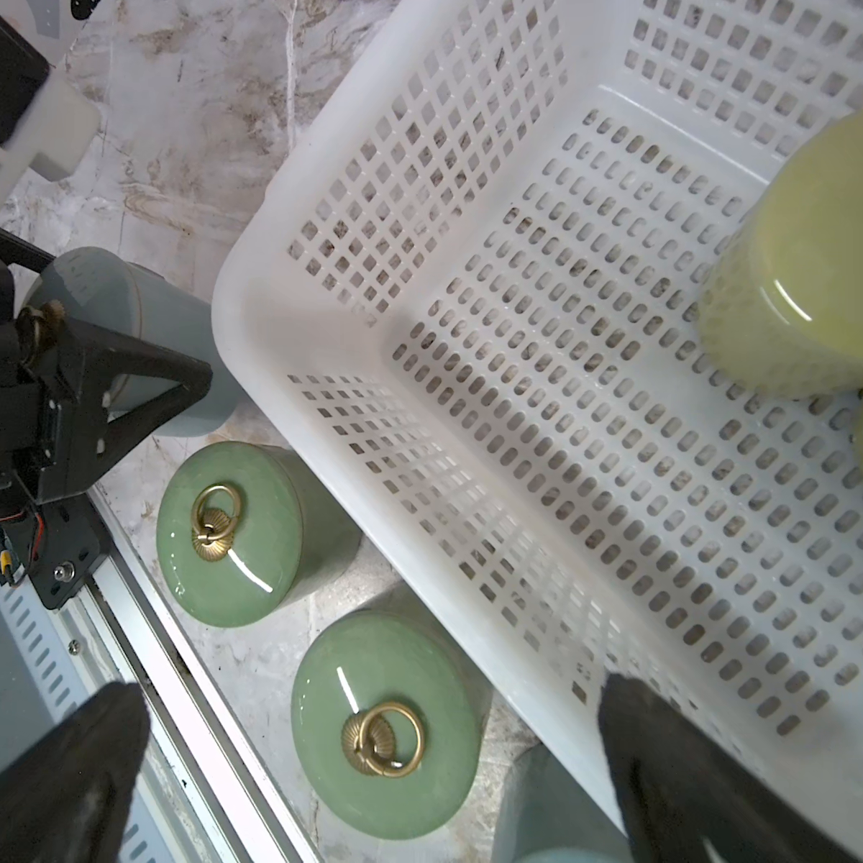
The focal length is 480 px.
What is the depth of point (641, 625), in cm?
23.3
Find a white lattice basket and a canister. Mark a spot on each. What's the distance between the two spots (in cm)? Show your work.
White lattice basket: at (623, 516), depth ~ 24.5 cm
Canister: at (259, 534), depth ~ 20.9 cm
Offset in the image plane ~ 17.6 cm
Depth offset = 24.5 - 20.9 = 3.6 cm
Total distance = sqrt(offset in the image plane**2 + depth offset**2) = sqrt(17.6**2 + 3.6**2) = 18.0 cm
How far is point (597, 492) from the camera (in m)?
0.248
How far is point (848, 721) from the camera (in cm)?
20.6
